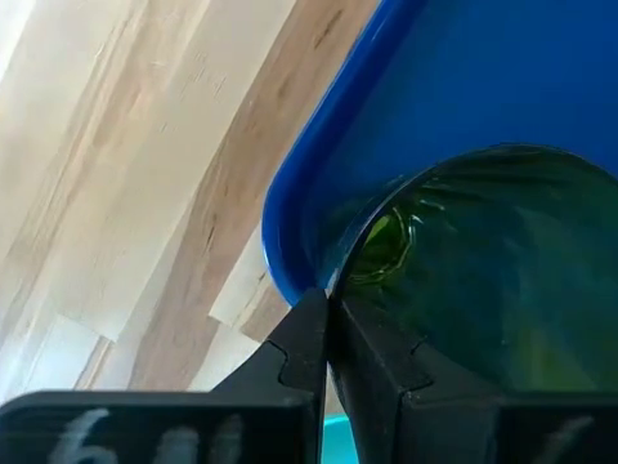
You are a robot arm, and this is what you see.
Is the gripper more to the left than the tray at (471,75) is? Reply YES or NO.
YES
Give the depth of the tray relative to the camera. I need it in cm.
24.9 centimetres
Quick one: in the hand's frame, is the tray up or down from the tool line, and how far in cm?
6.1 centimetres up
